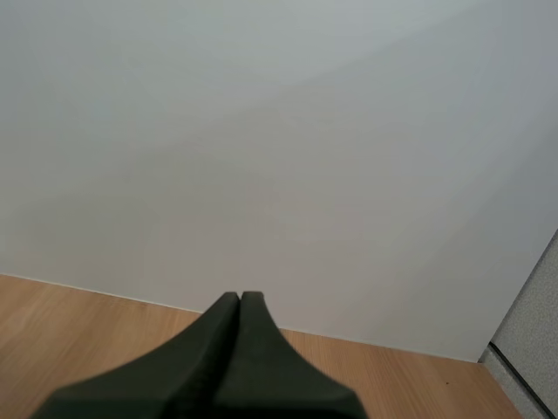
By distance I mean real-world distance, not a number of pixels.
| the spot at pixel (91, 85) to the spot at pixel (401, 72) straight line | 14 inches |
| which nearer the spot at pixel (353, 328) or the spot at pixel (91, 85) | the spot at pixel (91, 85) |
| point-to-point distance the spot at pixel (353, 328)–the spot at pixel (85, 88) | 19 inches |
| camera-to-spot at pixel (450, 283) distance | 19 inches |
